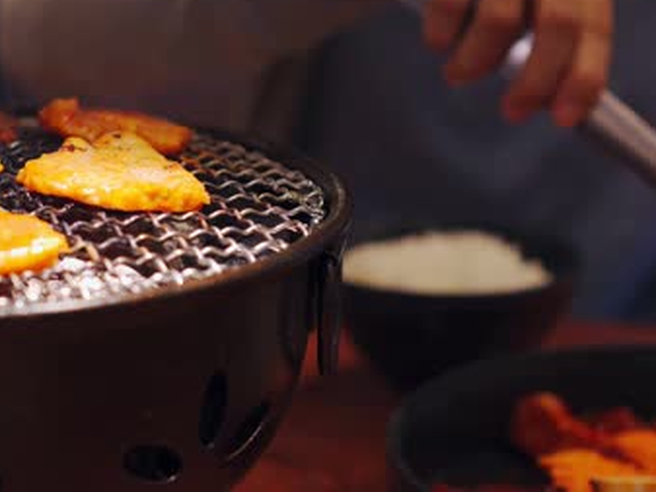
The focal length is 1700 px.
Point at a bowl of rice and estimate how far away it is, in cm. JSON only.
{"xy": [452, 296], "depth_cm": 76.9}
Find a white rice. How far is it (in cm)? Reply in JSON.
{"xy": [444, 265], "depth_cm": 83.9}
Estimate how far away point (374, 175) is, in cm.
113.1
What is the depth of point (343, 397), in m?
0.80
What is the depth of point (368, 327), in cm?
77.8
